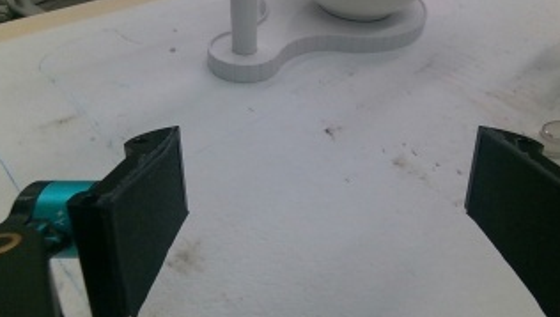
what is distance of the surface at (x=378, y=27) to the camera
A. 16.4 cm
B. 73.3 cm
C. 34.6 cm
C
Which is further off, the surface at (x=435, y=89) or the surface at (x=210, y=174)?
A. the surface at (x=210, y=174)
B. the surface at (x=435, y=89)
B
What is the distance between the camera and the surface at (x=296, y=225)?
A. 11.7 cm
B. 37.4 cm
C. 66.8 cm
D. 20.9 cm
D
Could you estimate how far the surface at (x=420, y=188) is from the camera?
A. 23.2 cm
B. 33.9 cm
A
